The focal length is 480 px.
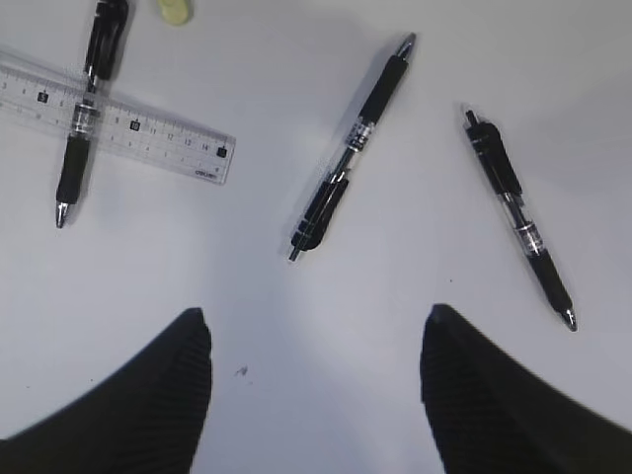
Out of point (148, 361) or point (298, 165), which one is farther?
point (298, 165)

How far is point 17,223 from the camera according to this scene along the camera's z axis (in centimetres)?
29.2

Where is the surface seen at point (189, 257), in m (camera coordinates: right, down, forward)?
(-0.078, 0.024, 0.295)

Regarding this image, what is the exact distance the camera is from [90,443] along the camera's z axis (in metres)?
0.07

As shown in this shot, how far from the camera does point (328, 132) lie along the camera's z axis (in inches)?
11.28

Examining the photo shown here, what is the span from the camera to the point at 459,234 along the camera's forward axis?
294 millimetres

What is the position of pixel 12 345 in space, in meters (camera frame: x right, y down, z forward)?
(-0.188, 0.078, 0.301)

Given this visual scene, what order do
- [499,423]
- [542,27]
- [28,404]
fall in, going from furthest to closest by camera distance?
[28,404], [542,27], [499,423]

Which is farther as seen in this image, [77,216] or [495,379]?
[77,216]

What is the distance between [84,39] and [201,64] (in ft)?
0.22

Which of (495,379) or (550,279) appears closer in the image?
(495,379)

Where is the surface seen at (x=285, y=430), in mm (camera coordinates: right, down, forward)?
(-20, 134, 309)

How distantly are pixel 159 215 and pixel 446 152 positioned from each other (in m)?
0.18

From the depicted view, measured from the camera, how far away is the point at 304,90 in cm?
28.3

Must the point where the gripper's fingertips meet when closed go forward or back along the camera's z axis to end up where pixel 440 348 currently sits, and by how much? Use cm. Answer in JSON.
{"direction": "back", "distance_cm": 1.9}

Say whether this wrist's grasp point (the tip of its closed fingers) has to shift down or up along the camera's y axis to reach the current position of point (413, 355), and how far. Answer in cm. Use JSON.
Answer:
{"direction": "down", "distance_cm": 6.0}

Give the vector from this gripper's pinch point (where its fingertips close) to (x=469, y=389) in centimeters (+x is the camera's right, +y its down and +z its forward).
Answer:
(2.9, 0.6, -3.3)

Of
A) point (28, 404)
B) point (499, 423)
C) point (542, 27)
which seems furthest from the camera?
point (28, 404)

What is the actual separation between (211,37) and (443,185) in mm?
160

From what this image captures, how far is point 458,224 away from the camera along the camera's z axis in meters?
0.29

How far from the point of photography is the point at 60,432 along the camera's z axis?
6.9cm

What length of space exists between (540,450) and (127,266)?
0.27m

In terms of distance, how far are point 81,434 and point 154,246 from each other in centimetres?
23.6

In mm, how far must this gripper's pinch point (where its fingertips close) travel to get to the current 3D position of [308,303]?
180

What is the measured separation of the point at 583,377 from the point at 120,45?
1.125ft

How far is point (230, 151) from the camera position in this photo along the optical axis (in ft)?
0.94

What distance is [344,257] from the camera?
29.6 cm
